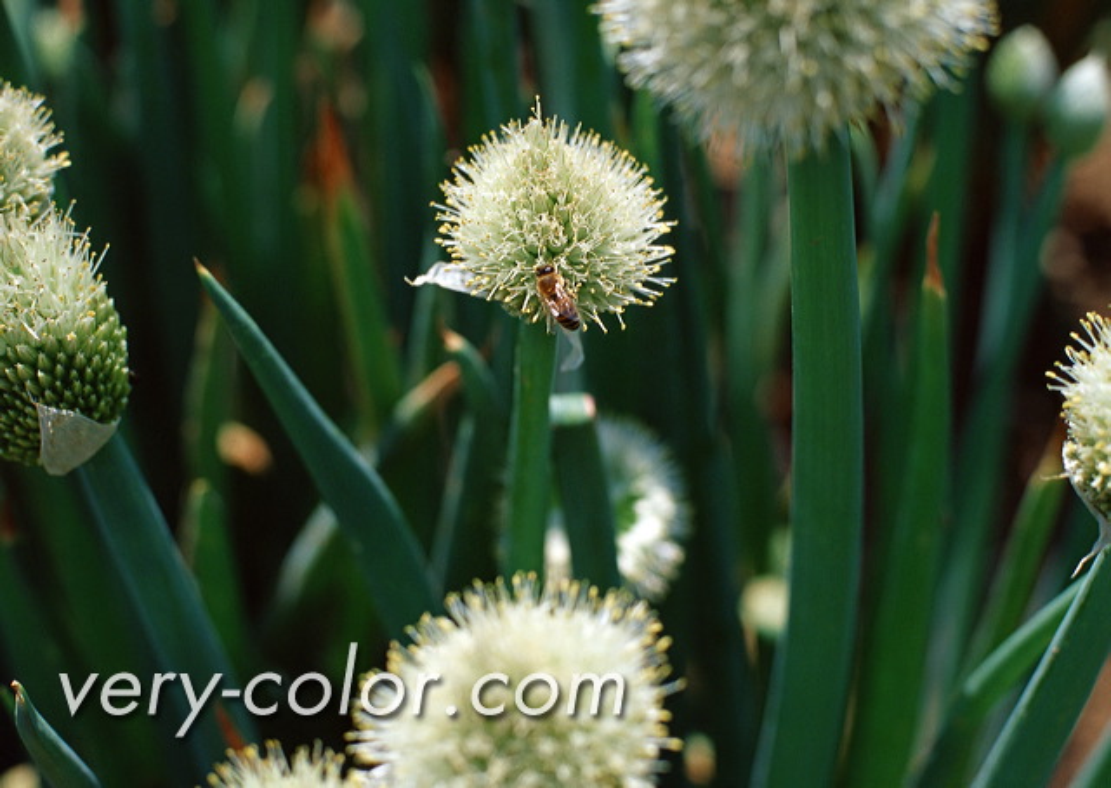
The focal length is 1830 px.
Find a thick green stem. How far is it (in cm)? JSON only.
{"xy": [530, 450], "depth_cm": 32.2}
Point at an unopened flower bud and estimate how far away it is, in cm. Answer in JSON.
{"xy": [1078, 106], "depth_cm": 44.0}
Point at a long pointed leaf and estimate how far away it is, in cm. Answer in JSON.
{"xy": [337, 478], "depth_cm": 34.5}
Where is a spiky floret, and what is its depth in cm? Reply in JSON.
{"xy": [554, 221], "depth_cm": 29.5}
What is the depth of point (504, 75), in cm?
39.9
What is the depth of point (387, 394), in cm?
44.0
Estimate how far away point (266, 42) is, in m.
0.536
